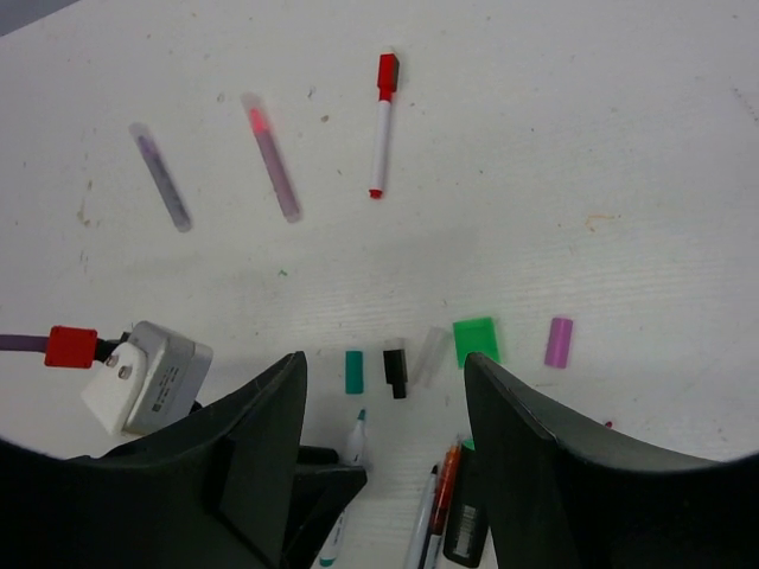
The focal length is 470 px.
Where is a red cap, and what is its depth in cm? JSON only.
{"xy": [388, 62], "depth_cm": 33.6}
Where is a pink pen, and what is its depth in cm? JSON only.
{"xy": [252, 103], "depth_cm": 39.0}
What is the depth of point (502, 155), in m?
0.32
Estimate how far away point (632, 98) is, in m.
0.29
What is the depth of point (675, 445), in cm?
26.5
